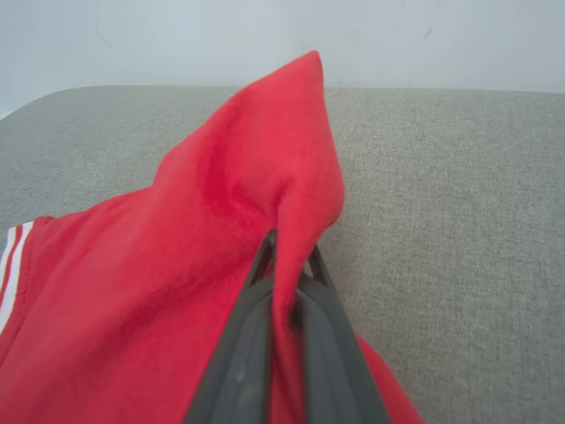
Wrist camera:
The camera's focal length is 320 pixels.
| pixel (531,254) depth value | 14.6 centimeters |
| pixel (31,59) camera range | 67.4 centimeters |
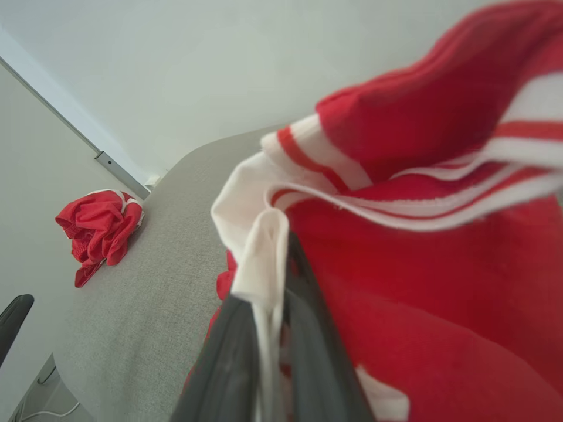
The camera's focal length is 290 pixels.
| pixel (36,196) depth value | 87.4 centimeters |
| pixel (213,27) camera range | 54.8 centimeters |
